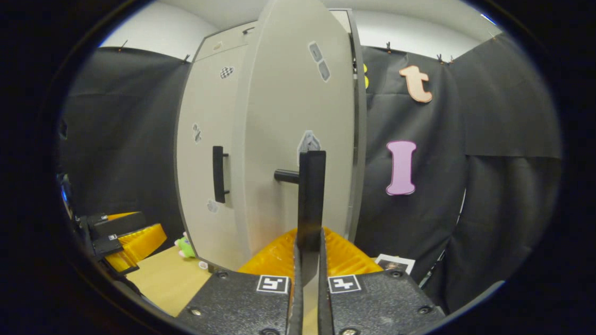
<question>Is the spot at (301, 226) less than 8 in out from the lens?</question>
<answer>yes</answer>
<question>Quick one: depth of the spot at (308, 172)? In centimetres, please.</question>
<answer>around 12 cm</answer>
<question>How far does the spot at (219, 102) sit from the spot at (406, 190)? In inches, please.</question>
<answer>around 36 in</answer>
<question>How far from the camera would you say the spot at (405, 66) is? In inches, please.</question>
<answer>around 27 in</answer>
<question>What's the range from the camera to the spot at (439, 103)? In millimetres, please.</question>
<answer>around 651 mm</answer>
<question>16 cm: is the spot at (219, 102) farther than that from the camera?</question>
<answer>yes</answer>
